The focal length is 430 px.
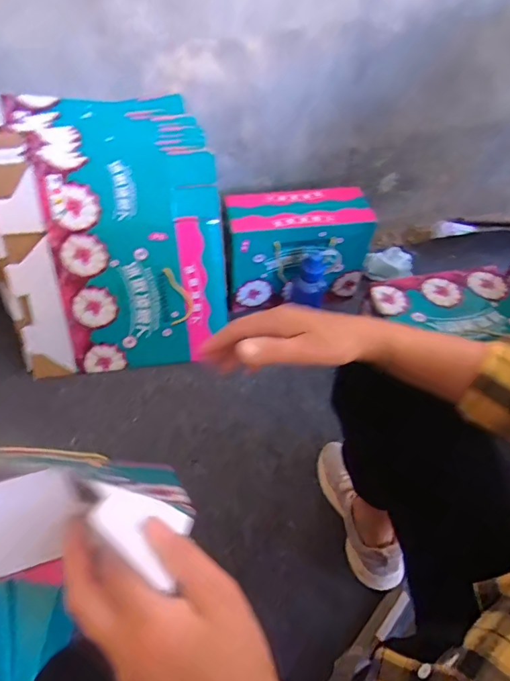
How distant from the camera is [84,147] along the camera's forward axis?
0.858 m

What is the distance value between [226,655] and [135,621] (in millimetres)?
50

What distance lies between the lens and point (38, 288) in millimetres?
915

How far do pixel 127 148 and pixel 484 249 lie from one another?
1077mm

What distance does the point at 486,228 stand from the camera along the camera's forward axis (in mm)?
1395

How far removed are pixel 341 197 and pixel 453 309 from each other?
1.254 feet

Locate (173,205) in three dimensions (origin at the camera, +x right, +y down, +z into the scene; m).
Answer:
(-0.175, -0.289, 0.908)

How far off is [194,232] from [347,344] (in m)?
0.657

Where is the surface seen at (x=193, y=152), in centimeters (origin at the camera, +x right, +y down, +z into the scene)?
(-12.9, -39.3, 88.4)

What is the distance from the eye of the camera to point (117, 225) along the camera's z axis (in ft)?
2.958

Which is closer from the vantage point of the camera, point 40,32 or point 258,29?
point 40,32

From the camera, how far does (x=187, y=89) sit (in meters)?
0.911

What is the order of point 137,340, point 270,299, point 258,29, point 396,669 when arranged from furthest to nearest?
point 270,299
point 137,340
point 258,29
point 396,669

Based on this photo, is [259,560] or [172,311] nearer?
[259,560]

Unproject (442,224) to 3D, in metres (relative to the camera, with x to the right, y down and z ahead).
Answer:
(0.594, -0.371, 1.384)

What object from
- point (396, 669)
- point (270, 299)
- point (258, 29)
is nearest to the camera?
point (396, 669)

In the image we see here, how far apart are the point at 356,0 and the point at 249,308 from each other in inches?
28.57

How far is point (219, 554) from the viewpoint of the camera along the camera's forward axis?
0.779 metres

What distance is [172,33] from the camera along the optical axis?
826 mm

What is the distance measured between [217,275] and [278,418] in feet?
1.169

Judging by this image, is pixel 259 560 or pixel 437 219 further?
pixel 437 219

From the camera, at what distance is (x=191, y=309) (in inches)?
39.31

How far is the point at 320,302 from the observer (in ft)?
3.811
